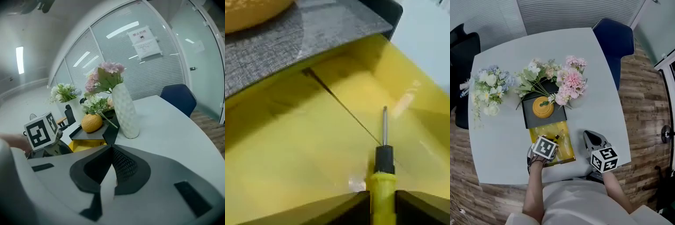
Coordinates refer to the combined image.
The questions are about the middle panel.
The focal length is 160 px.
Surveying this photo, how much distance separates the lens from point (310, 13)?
110 mm

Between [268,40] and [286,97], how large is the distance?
0.054m

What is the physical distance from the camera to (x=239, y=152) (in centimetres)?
11.5

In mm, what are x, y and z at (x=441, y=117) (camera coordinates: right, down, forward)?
(85, 5, 115)

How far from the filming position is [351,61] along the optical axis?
165 millimetres

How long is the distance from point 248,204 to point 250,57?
93mm

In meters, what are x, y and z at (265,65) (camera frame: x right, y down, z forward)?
(-0.039, -0.024, 0.084)

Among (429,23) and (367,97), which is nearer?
(367,97)

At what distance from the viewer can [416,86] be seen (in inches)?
4.85

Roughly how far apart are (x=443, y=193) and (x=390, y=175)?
58 mm

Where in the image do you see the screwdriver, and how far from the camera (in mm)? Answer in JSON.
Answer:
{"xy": [381, 169], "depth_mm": 109}

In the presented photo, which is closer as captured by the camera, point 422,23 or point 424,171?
point 424,171

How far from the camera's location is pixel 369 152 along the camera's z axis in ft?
0.403

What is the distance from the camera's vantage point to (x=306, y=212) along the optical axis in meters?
0.073

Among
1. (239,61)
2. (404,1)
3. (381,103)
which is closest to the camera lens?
(239,61)

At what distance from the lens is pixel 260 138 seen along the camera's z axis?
12.1 centimetres

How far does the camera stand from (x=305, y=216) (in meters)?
0.068

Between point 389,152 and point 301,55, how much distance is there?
90mm

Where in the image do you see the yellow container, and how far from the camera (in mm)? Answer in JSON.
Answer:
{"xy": [256, 158], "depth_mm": 115}
